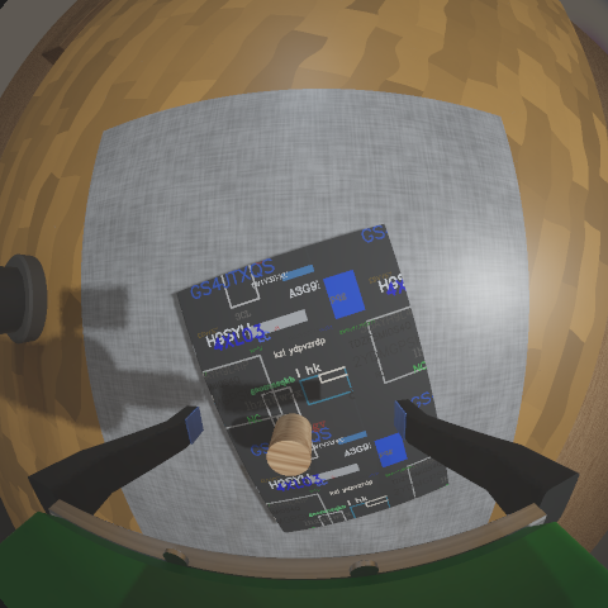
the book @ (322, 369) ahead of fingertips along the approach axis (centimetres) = 5
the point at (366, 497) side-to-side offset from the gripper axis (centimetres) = right by 5
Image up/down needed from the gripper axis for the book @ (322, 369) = up
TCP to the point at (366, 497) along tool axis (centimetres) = 5
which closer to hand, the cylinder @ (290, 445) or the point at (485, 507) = cylinder @ (290, 445)
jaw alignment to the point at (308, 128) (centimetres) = right by 0; up by 18
